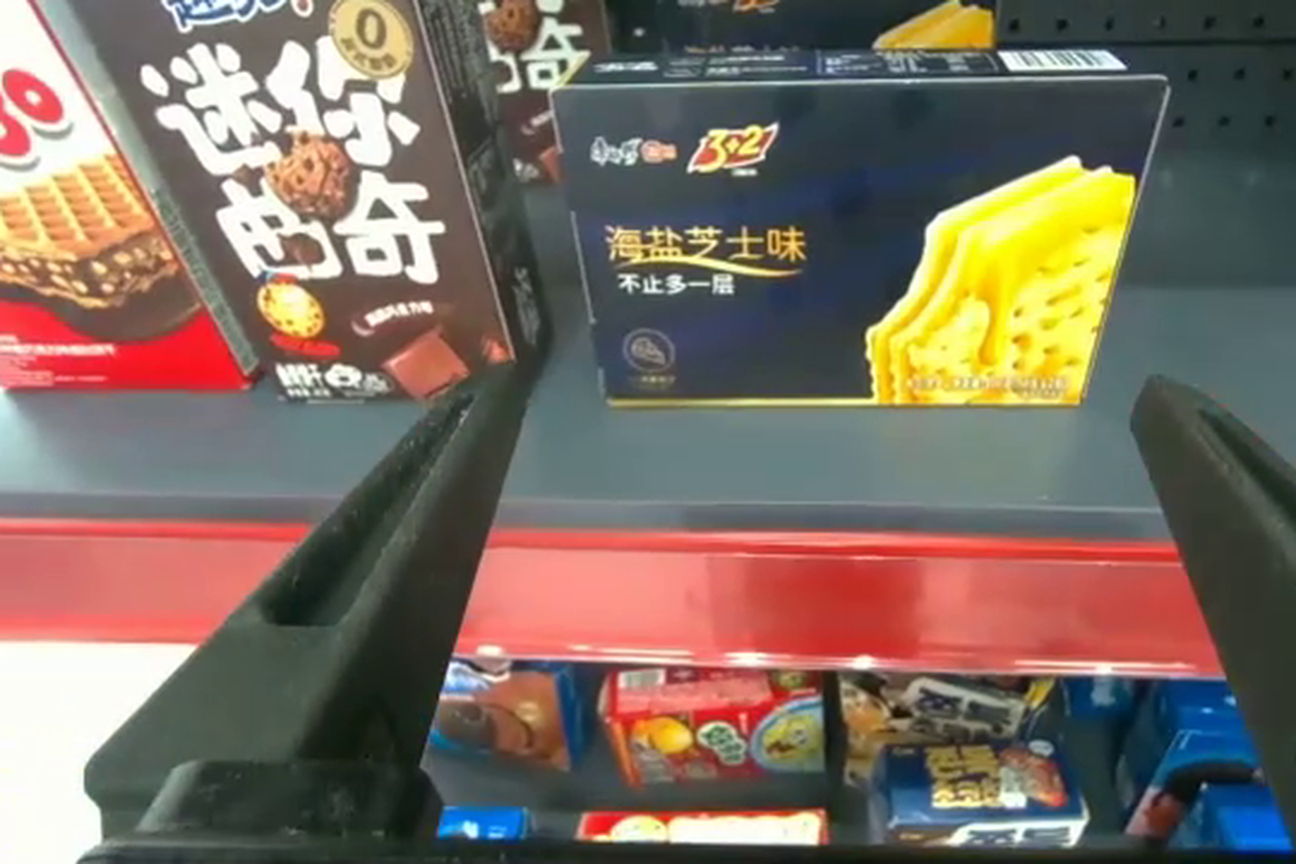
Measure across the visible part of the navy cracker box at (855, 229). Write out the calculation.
True span ≈ 16.2 cm
Endpoints: (573, 227), (1128, 232)
Apparent span = sqrt((1128 - 573)^2 + (232 - 227)^2) = 555 px
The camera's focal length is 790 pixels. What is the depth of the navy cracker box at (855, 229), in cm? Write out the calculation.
Distance = focal length * true span / apparent span = 790 * 16.2 / 555 = 23.1 cm
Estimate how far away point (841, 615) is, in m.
0.233
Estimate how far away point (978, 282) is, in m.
0.234
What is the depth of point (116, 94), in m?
0.216
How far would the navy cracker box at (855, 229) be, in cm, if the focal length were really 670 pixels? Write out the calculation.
Distance = focal length * true span / apparent span = 670 * 16.2 / 555 = 19.6 cm
